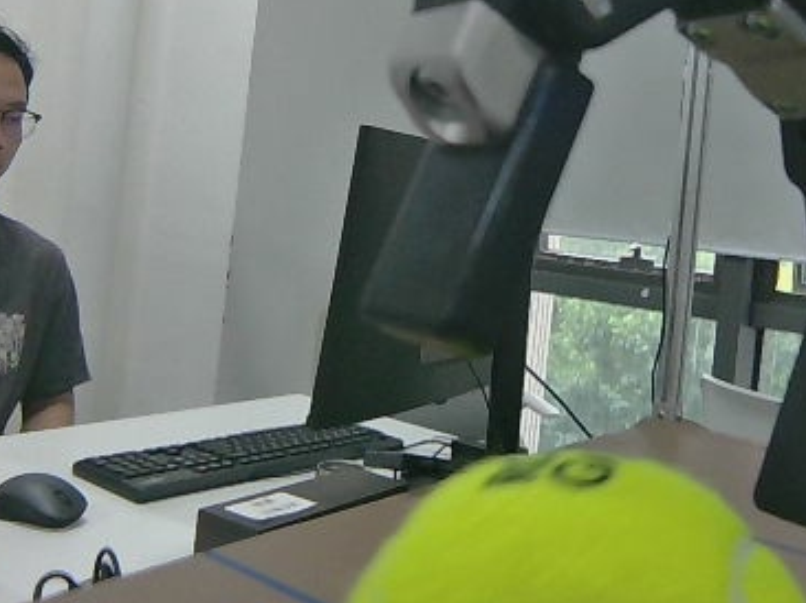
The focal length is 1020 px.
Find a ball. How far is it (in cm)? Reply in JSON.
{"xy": [580, 590], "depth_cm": 11.2}
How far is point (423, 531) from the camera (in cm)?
12.4
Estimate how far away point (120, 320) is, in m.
2.499
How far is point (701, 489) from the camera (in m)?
0.131
